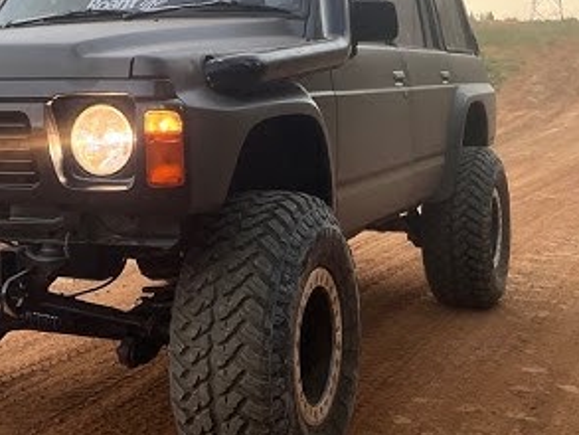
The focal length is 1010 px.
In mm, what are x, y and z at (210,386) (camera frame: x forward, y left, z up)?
(2992, 234, -498)

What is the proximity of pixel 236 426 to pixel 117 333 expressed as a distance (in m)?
0.65

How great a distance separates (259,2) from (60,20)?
83cm

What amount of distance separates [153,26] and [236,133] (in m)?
0.71

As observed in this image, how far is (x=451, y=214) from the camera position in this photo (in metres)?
5.97

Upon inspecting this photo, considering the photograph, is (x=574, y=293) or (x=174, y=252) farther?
(x=574, y=293)

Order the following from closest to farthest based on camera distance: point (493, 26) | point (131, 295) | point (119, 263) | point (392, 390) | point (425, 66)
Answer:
1. point (119, 263)
2. point (392, 390)
3. point (425, 66)
4. point (131, 295)
5. point (493, 26)

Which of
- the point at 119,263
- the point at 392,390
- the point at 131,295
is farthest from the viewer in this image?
the point at 131,295

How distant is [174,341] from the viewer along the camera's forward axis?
10.0ft

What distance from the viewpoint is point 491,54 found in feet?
114

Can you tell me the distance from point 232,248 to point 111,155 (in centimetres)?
51

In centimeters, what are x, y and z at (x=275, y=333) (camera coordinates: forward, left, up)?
(301, 4, -34)

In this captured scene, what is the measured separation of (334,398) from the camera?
3.47 m

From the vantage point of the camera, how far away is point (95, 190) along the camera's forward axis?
279 cm

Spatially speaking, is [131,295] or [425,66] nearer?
[425,66]

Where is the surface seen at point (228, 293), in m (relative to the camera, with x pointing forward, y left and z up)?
(3.03, 0.18, -0.23)

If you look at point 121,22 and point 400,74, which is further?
point 400,74

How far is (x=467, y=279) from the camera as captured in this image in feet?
19.7

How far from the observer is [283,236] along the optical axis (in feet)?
10.3

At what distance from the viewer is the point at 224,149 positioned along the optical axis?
2.96 metres

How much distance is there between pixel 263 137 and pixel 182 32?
0.46 metres

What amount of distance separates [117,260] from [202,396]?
2.04 ft

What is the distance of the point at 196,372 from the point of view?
9.88 feet
